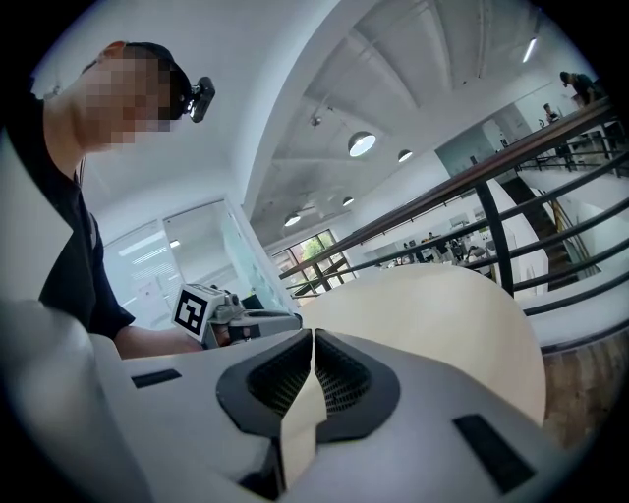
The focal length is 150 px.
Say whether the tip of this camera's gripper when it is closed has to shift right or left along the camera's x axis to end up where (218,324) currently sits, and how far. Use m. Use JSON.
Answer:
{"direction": "left", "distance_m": 0.134}

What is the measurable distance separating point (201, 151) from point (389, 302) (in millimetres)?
3168

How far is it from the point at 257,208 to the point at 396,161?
5.569 m

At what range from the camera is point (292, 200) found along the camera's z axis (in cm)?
521.1

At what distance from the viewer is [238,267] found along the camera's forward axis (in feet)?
6.229

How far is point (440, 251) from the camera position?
6.315 meters

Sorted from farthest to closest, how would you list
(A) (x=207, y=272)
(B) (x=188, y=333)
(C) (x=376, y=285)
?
1. (A) (x=207, y=272)
2. (C) (x=376, y=285)
3. (B) (x=188, y=333)

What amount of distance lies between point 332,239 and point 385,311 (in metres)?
6.845

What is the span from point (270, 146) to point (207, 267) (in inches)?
64.39

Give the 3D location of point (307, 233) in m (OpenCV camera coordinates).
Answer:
(-0.296, -0.929, 6.181)

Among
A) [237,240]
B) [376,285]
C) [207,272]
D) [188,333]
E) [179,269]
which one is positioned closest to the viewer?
[188,333]

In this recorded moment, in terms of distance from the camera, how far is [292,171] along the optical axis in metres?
3.903

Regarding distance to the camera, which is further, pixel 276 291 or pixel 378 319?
pixel 276 291

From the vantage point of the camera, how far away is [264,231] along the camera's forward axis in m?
4.947

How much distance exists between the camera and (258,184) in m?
1.769

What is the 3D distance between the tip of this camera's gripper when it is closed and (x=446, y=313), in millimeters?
334

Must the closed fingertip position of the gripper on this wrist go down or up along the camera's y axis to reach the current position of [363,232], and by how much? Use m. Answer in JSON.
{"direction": "up", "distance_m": 0.197}

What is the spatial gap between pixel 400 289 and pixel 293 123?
3523 millimetres

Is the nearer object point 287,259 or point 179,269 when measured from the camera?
point 179,269

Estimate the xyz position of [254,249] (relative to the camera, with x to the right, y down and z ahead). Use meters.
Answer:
(-0.807, -0.085, 1.911)

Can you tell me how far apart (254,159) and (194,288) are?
1.625 meters

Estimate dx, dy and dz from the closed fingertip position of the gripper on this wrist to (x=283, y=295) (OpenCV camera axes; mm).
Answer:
(-406, 485, 1838)

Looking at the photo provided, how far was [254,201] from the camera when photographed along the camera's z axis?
209.5 cm

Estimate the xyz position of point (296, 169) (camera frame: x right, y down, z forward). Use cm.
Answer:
(-51.7, -249.3, 393.2)

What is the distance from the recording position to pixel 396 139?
14.488ft

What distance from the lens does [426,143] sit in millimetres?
3832

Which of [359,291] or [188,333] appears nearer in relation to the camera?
[188,333]
